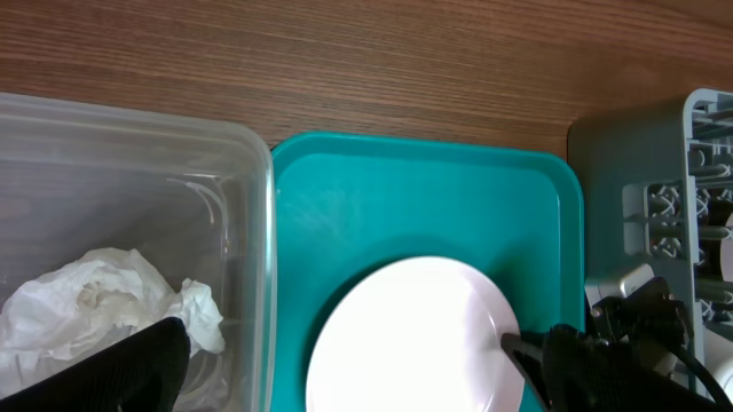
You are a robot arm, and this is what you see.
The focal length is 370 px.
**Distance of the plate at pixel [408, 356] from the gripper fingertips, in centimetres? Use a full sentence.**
Right now, the plate at pixel [408, 356] is 22.8 cm from the gripper tips.

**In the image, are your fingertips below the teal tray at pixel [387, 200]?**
Yes.

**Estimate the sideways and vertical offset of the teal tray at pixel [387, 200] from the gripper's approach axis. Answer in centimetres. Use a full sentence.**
In the gripper frame, pointing the fingers straight at the teal tray at pixel [387, 200] calls for a shift of 1.7 cm to the right and 5.8 cm down.

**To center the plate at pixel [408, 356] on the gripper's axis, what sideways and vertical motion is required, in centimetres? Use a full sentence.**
The in-plane displacement from the gripper axis to the plate at pixel [408, 356] amounts to 3.4 cm to the right and 17.0 cm down.

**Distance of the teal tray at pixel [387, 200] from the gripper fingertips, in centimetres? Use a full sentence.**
Right now, the teal tray at pixel [387, 200] is 21.5 cm from the gripper tips.

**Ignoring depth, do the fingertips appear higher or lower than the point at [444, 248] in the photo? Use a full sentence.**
In the photo, the fingertips appear lower than the point at [444, 248].

